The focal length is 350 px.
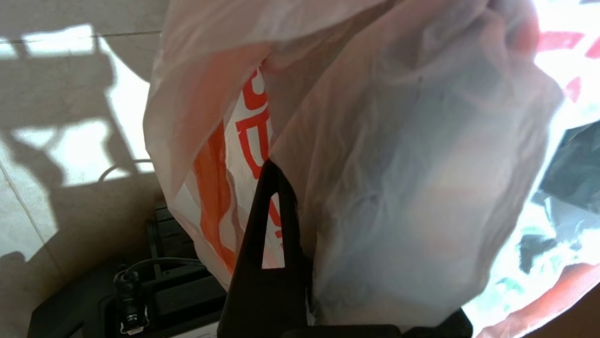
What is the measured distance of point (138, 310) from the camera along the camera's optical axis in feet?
1.194

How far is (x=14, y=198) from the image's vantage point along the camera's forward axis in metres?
0.454

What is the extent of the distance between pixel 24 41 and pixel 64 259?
344 mm

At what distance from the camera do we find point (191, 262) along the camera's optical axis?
16.85 inches

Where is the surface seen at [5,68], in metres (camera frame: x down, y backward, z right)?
(-0.112, -0.374, -0.328)

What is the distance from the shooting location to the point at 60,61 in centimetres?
39.4

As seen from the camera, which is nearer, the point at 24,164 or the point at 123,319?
the point at 123,319

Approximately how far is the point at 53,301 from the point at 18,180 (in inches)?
7.57

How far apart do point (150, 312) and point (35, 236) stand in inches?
10.53

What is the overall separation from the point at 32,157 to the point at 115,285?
0.221 m

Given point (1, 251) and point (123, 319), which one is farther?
point (1, 251)

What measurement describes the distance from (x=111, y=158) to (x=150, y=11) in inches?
8.22

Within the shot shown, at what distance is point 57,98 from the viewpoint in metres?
0.413

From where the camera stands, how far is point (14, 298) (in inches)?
21.26

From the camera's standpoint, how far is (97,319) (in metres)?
0.366

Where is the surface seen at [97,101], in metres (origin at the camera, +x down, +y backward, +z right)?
(-0.086, -0.436, -0.261)

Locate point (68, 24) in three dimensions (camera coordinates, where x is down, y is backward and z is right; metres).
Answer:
(-0.161, -0.378, -0.258)

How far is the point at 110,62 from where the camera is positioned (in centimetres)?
41.8

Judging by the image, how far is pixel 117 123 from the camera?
0.463 metres

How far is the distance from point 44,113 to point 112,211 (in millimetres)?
179
